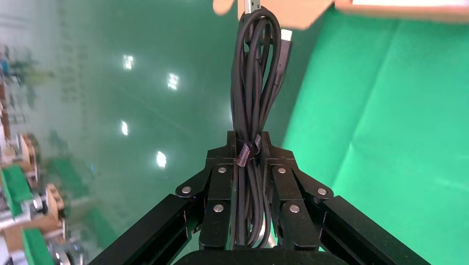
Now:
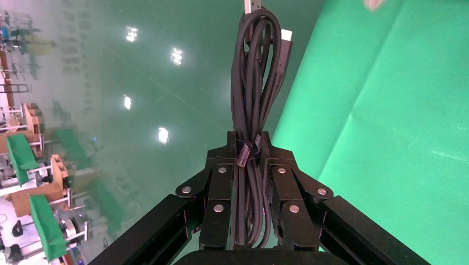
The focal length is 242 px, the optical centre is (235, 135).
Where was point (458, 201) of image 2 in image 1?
[467, 231]
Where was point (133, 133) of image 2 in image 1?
[131, 161]
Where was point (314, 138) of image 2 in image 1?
[315, 167]
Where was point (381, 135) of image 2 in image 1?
[382, 164]
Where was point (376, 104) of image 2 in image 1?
[376, 134]
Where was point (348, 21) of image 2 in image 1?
[342, 54]
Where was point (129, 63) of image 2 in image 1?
[127, 92]
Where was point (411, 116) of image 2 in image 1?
[411, 145]
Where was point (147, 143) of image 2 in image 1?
[145, 168]
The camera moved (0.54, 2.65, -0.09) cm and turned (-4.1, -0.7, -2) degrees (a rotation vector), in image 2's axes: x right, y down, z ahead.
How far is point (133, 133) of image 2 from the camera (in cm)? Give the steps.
Match in image 1: (131, 161)
Lens distortion: small
Corrected for the turn = (131, 161) rotated by (4.1, 0.7, 2) degrees = (134, 140)
Shift in y = 140 - 133 = 7 px, too small to triangulate
Estimated depth ≈ 91.0 cm
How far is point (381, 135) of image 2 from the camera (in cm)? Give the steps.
Match in image 1: (382, 164)
Lens distortion: small
Corrected for the turn = (382, 164) rotated by (4.1, 0.7, 2) degrees = (384, 152)
Shift in y = 152 - 135 = 17 px
Pixels from centre = 152 - 135 = 17 px
Depth = (focal length * move down - pixels from centre * move ahead) / shift = (242 * 2.65 - 17 * (-0.09)) / 17 = (641.3 - (-1.53)) / 17 = 642.83 / 17 = 37.8 cm
